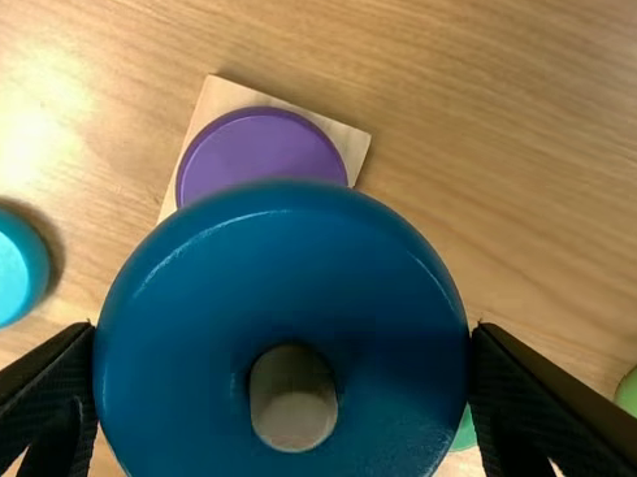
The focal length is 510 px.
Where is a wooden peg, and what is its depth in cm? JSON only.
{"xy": [293, 413], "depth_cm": 7.5}
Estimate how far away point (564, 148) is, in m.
0.271
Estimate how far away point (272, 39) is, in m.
0.248
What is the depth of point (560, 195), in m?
0.276
